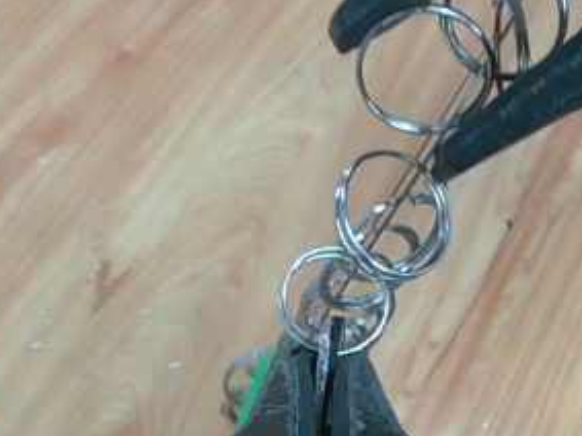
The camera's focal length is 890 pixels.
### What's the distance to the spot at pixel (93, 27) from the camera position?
41.9 cm

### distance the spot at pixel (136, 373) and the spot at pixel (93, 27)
16.7 cm

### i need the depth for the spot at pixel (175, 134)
40.0 cm

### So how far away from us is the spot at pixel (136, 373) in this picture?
35.0 cm

